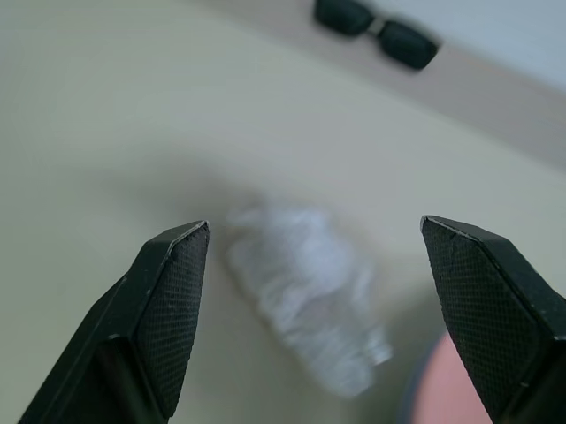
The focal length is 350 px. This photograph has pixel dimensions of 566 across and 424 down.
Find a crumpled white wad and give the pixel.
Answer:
(309, 299)

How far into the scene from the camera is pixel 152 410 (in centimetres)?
6.4

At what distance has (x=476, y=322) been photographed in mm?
73

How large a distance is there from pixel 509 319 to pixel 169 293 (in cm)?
6.5

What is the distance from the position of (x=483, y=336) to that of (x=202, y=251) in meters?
0.069

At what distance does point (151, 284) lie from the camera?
2.53 inches

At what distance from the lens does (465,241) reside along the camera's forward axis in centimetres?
7.8

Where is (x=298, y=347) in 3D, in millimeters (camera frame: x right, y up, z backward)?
(10, -65, -165)

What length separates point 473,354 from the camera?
0.074 metres

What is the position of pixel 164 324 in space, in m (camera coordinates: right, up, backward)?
(-0.022, -0.022, -0.067)

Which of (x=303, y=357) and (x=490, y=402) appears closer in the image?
(x=490, y=402)

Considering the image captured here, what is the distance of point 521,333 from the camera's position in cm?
6.1

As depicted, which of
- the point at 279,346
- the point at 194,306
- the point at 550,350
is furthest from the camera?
the point at 279,346

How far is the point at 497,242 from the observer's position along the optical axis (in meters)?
0.073

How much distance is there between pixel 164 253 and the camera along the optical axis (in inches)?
2.85

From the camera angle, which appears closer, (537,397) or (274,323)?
(537,397)

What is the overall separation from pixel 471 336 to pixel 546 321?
0.065 ft
